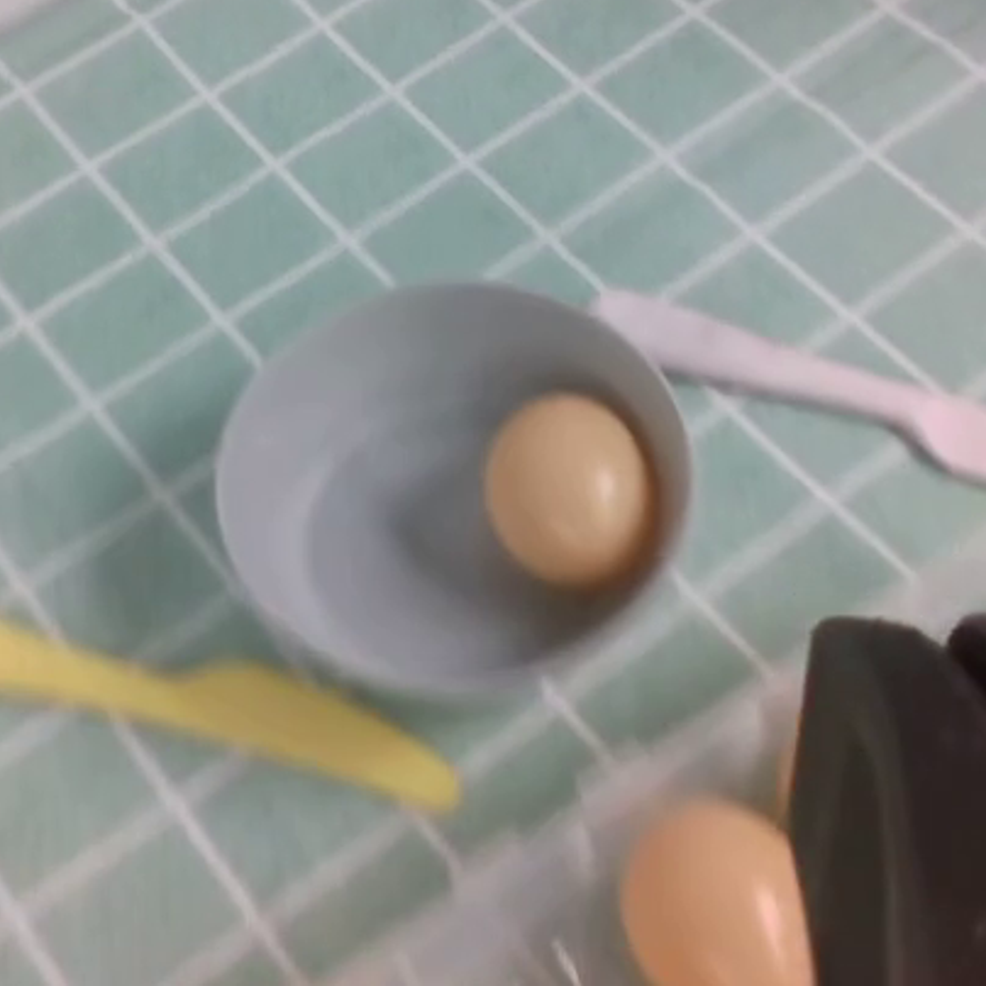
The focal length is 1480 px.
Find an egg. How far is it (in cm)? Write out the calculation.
Pixel: (569, 484)
Edge pixels: (567, 394), (567, 586)
Span in pixels = 586 - 394 = 192 px
True span ≈ 5.4 cm
Distance = focal length * true span / span in pixels = 1480 * 5.4 / 192 = 41.6 cm
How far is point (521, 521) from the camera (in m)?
0.398
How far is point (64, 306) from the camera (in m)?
0.491
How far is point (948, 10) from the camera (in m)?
0.513
